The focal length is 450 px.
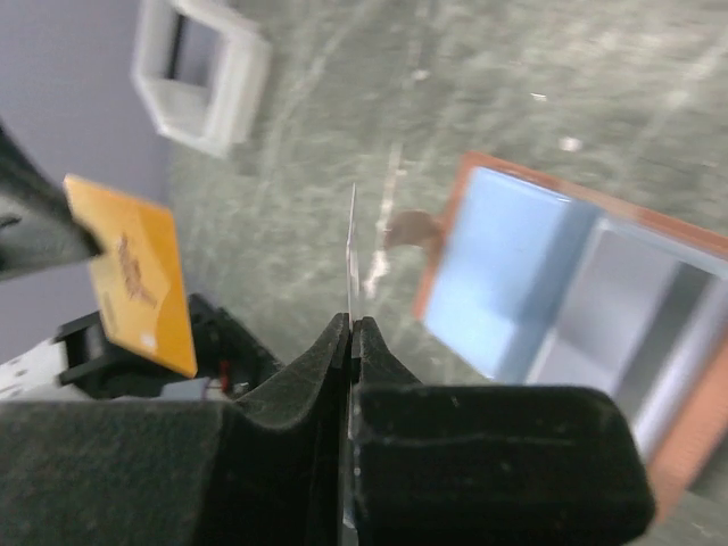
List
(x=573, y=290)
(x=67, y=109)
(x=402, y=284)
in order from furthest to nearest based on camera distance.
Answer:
(x=67, y=109) → (x=402, y=284) → (x=573, y=290)

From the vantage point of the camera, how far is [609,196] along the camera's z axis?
191mm

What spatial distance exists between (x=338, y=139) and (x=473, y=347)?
0.194 m

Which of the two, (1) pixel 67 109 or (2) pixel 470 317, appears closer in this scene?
(2) pixel 470 317

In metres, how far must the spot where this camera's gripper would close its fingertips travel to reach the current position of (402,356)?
0.151

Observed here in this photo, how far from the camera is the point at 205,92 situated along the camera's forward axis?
1.706 feet

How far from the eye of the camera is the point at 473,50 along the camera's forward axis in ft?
0.797

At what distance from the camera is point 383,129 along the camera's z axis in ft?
0.986

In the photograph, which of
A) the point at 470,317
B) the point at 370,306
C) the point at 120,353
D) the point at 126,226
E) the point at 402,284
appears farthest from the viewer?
the point at 120,353

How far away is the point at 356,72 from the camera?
32.1 centimetres

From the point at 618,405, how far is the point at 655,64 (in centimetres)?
13.5

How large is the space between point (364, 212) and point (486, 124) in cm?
11.0

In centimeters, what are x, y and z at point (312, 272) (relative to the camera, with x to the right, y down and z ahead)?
(-5.0, 0.2, 37.3)

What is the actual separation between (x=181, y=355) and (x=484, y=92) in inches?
7.86

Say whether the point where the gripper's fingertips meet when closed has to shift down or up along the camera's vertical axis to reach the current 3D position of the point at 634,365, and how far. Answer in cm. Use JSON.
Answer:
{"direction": "down", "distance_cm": 1.9}

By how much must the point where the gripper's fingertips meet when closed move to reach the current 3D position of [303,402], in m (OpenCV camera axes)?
(-0.009, 0.006, -0.071)

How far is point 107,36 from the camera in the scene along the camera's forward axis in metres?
0.600

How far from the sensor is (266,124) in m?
0.428

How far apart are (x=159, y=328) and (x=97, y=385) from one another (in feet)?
0.898

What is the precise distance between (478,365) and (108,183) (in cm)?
64.0

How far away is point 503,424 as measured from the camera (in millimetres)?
32

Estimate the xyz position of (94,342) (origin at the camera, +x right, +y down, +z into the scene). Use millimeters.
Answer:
(-261, 69, 417)

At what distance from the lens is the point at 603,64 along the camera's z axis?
19.1 cm

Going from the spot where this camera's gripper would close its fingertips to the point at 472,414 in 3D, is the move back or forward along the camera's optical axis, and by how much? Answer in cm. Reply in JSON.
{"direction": "back", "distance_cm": 11.7}

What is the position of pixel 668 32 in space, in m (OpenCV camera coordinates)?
(0.115, -0.093, 0.172)

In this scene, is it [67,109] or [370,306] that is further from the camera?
[67,109]

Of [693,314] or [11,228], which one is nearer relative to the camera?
[693,314]
